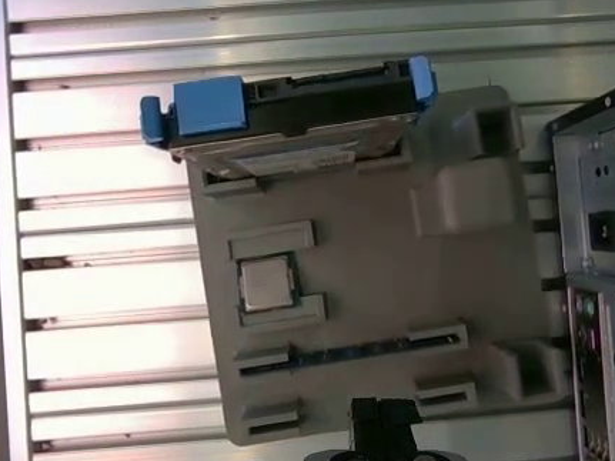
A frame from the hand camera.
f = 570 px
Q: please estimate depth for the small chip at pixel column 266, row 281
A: 363 mm
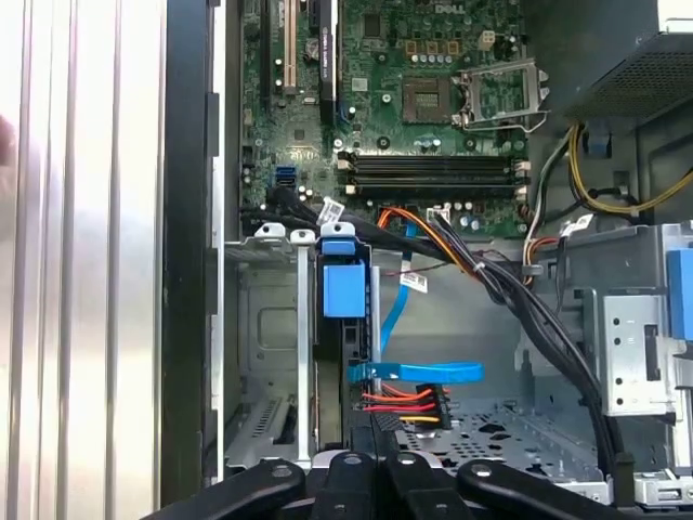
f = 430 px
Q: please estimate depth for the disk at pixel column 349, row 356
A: 220 mm
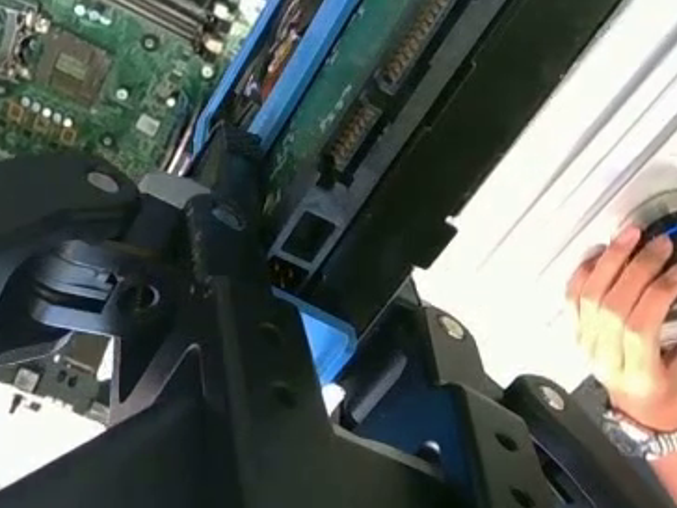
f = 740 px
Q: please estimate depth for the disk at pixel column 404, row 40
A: 112 mm
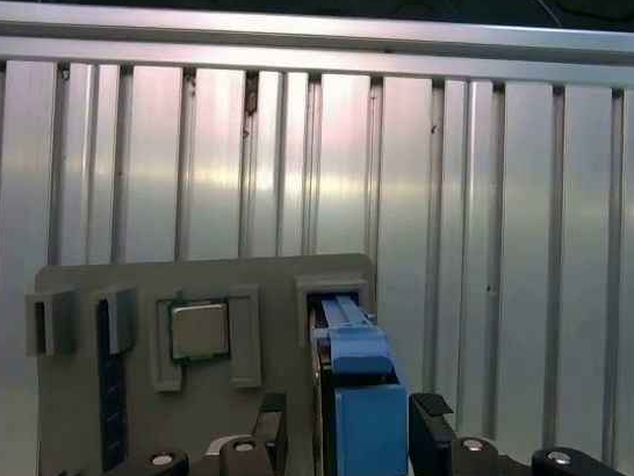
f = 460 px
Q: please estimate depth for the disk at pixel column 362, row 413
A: 131 mm
